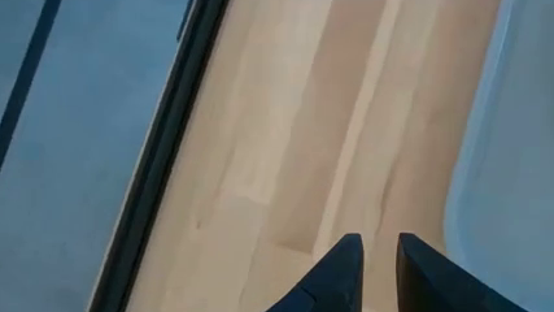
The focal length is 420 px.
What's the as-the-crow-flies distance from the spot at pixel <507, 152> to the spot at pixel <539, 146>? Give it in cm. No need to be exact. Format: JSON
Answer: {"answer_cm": 2}
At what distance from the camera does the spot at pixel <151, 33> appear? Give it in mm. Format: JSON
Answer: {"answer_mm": 1523}
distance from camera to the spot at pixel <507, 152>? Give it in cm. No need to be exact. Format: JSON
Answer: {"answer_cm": 30}
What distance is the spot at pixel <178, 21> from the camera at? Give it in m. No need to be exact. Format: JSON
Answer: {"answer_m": 1.50}
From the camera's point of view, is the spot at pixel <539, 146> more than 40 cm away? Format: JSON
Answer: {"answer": false}
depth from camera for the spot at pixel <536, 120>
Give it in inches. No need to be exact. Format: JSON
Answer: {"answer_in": 12}
